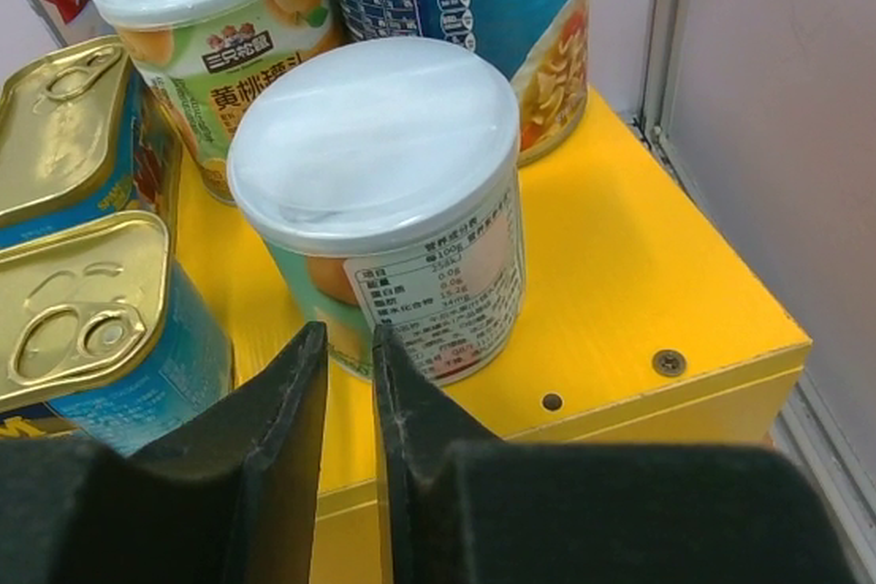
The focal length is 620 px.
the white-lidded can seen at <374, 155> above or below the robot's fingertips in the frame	above
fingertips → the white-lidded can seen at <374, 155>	4.6 cm
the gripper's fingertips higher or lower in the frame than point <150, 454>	higher
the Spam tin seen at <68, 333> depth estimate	14.9 cm
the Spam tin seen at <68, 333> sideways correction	left 6.8 cm
